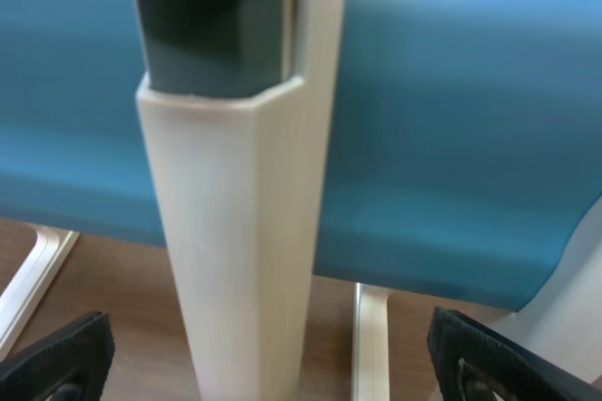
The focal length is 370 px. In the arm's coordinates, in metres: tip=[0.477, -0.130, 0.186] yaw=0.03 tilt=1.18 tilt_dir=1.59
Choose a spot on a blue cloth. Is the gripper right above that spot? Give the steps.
Blue cloth: pixel (481, 148)
Where the gripper would land: below the image
Error right in the image: about 0.041 m
Error up in the image: about 0.023 m
Image right, in the arm's axes = (cos(yaw), sin(yaw)) = (cos(0.03), sin(0.03)) = (1.000, 0.030)
Image up, in the arm's axes = (-sin(yaw), cos(yaw)) = (-0.030, 1.000)
Move = error right * image right + error up * image up = 0.041 * (1.000, 0.030) + 0.023 * (-0.030, 1.000) = (0.040, 0.024) m
Target = tip + move = (0.477, -0.130) + (0.040, 0.024) = (0.517, -0.106) m
Length of the move = sqrt(0.040^2 + 0.024^2) = 0.047 m
Lined up (within 0.02 m)? 0.047 >= 0.02, so no
